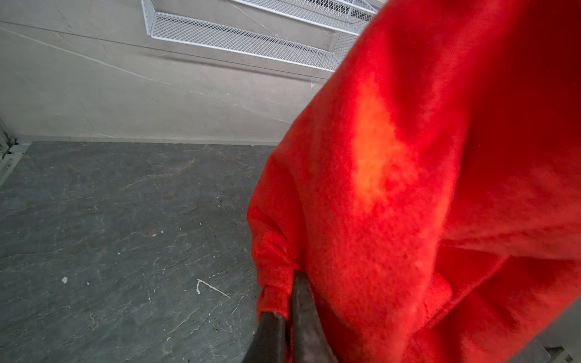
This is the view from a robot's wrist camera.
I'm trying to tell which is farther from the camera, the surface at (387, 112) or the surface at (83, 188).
the surface at (83, 188)
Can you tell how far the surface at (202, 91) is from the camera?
about 54.7 centimetres
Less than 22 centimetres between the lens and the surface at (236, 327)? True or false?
false
